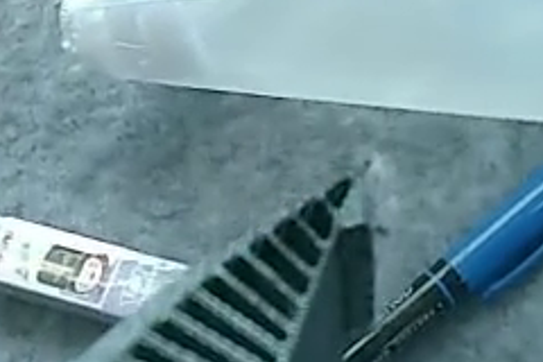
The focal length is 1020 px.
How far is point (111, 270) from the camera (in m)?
0.26
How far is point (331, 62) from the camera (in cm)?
21.0
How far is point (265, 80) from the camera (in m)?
0.23
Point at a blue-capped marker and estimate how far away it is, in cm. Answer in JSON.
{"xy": [514, 240], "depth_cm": 25.6}
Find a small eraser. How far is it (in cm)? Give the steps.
Pixel: (30, 259)
Edges: (57, 304), (76, 237)
Apparent span = √((76 - 57)² + (304 - 237)²) = 70 px
Physical span ≈ 1.7 cm
Depth = focal length · physical span / apparent span = 1020 · 1.7 / 70 = 24.8 cm
